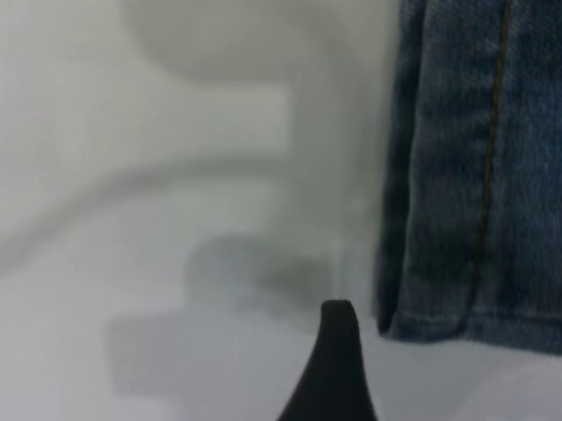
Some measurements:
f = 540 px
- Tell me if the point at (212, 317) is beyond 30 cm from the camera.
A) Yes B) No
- B
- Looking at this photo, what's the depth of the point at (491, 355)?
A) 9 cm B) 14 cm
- B
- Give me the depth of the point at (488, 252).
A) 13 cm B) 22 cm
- A
